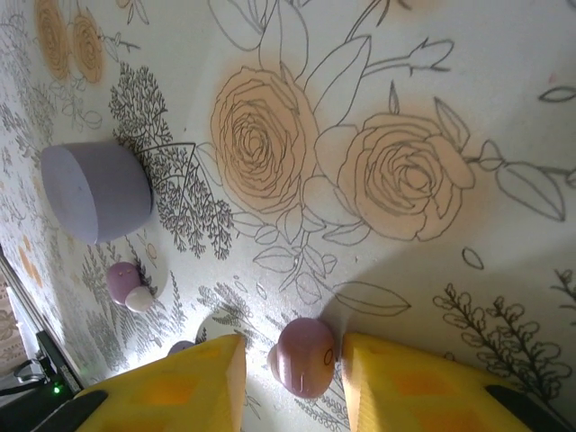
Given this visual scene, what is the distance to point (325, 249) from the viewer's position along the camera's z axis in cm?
9.0

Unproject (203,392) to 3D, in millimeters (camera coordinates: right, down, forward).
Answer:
(-16, 32, 64)

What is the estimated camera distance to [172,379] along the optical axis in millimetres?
71

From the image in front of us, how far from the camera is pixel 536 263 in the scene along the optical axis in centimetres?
5.9

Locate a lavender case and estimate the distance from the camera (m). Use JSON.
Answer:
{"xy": [94, 189], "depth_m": 0.123}

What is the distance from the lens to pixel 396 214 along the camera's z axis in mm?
74

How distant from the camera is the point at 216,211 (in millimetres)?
117

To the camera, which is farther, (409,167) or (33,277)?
(33,277)

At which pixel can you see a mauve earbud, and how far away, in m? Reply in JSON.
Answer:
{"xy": [306, 357], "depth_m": 0.088}

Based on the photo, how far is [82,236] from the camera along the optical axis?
0.462 ft

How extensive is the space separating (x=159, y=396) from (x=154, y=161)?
0.300ft

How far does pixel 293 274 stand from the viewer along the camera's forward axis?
0.100 meters

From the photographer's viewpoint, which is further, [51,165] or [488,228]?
[51,165]

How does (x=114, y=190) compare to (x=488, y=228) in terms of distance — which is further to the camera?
(x=114, y=190)

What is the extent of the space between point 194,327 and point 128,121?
0.297ft

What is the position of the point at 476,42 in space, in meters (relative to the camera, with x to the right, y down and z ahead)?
(0.030, -0.028, 0.056)

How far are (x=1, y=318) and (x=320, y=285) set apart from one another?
75.6cm

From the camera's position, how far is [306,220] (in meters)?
0.091

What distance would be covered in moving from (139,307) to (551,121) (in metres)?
0.171
